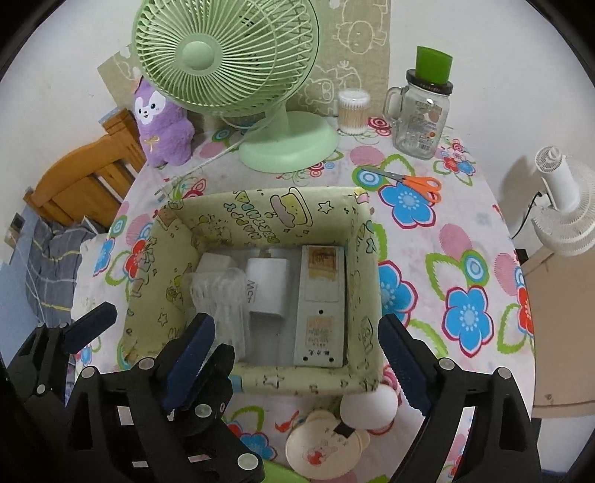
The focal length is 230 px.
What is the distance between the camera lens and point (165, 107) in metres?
0.300

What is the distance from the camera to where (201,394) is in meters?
0.080

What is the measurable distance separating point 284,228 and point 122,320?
27.3 centimetres

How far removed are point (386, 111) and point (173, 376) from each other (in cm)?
41.7

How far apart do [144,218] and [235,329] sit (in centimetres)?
28.8

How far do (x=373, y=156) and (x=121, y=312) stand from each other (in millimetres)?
461

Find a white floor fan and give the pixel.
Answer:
(562, 208)

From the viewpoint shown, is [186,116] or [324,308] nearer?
[324,308]

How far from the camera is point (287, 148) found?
33.2 centimetres

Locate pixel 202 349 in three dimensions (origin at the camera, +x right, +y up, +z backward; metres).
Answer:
(-0.043, -0.044, -0.093)

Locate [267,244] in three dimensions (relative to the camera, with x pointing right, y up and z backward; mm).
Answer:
(-31, 11, -246)

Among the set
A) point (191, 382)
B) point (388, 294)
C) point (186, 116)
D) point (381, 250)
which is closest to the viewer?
point (191, 382)

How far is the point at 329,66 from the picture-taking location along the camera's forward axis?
0.309 metres

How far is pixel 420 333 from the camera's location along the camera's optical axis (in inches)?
8.07

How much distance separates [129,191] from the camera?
15.36 inches

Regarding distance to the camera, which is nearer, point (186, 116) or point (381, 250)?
point (381, 250)

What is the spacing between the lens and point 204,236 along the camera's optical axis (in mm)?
243

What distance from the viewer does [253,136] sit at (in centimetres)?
35.0
